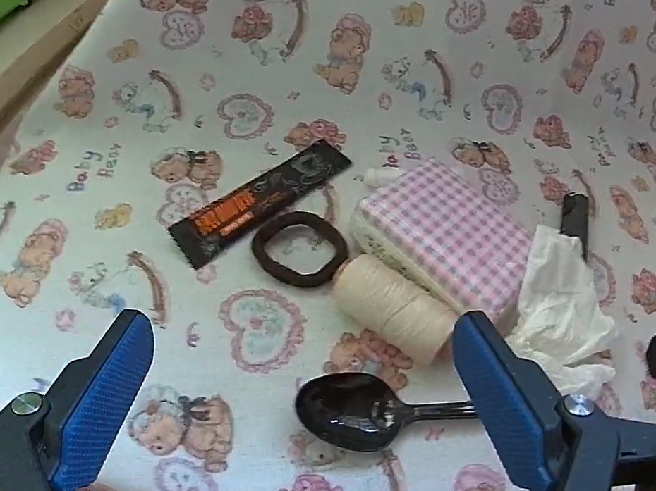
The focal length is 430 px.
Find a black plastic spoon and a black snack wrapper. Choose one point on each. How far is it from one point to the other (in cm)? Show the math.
Black plastic spoon: at (355, 421), depth ~ 12.8 cm
Black snack wrapper: at (261, 203), depth ~ 19.6 cm
Offset in the image plane ~ 7.9 cm
Depth offset = 19.6 - 12.8 = 6.8 cm
Total distance = sqrt(offset in the image plane**2 + depth offset**2) = sqrt(7.9**2 + 6.8**2) = 10.4 cm
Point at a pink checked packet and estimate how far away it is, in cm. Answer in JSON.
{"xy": [446, 238], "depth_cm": 16.0}
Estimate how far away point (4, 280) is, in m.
0.161
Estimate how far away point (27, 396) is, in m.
0.067
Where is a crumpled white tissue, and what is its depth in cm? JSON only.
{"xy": [563, 305], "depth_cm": 14.4}
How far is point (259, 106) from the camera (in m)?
0.251
